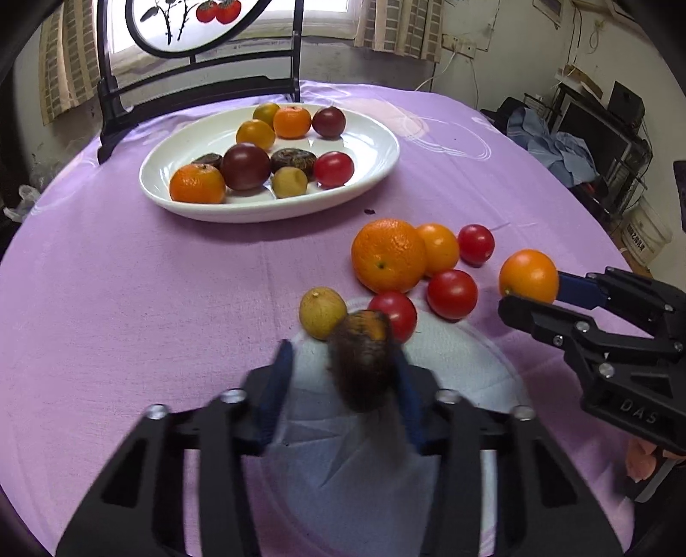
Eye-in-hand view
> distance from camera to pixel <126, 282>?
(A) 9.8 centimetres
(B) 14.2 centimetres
B
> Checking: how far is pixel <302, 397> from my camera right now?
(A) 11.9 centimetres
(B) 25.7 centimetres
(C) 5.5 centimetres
A
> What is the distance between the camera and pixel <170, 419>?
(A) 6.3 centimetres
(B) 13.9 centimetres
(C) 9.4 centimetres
A
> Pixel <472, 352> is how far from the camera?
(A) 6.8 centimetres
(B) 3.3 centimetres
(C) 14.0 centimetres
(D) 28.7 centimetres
C
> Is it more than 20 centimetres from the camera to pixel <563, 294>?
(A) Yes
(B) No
B
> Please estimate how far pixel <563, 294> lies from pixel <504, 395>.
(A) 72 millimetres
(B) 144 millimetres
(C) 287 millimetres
A
